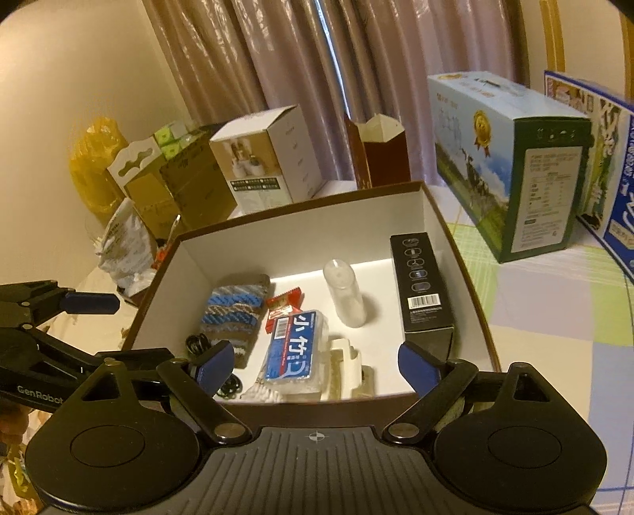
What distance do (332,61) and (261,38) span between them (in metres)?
0.378

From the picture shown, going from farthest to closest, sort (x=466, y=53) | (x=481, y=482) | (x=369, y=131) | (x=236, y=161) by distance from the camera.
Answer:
(x=466, y=53), (x=236, y=161), (x=369, y=131), (x=481, y=482)

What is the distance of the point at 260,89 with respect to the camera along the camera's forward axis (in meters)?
1.273

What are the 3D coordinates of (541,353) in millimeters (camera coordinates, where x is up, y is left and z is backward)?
(-86, -246, -247)

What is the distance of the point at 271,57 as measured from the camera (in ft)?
3.680

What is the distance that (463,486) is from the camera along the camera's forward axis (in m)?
0.038

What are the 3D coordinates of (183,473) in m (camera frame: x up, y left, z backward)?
(-0.037, 0.025, -0.042)

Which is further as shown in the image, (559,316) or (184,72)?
(184,72)

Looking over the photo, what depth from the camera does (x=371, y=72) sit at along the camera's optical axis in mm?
1036

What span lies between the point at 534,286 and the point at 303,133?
46.9 centimetres

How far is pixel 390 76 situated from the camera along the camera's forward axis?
3.313 feet

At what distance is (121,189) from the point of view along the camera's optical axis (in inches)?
43.57

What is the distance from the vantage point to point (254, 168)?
487mm

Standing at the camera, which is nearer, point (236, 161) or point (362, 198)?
point (362, 198)

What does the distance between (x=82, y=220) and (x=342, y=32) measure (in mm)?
1584

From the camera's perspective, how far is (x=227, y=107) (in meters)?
1.506

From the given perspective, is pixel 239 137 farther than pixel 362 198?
Yes

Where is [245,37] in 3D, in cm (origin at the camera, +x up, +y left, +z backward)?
(114.6, 34.1, -106.5)

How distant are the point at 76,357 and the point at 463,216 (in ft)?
1.629

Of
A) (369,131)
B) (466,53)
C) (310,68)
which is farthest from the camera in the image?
(310,68)

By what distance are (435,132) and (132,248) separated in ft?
3.605

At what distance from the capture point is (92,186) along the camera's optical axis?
1104 mm
